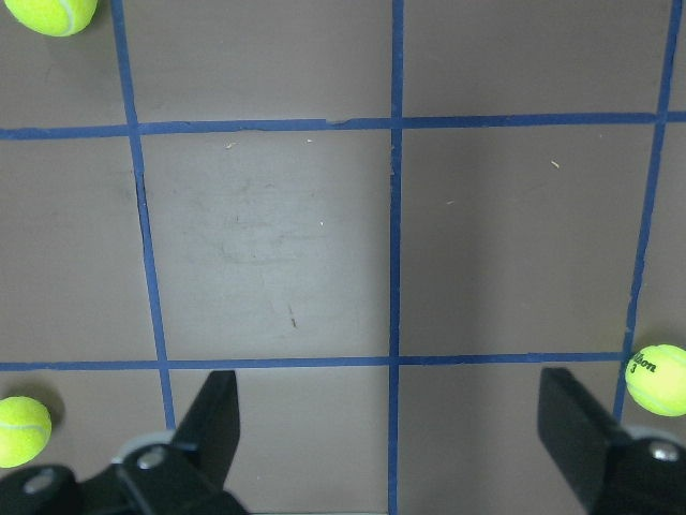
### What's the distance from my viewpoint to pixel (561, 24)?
Around 43.2 centimeters.

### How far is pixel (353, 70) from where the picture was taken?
Around 44.1 centimeters.

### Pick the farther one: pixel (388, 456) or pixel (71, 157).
Pixel (388, 456).

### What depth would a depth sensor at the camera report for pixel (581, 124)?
Around 45.5 centimeters.

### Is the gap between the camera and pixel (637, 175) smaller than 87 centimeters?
Yes.

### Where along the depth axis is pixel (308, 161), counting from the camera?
Around 46.3 centimeters.

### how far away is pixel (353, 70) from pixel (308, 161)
Around 8.9 centimeters.

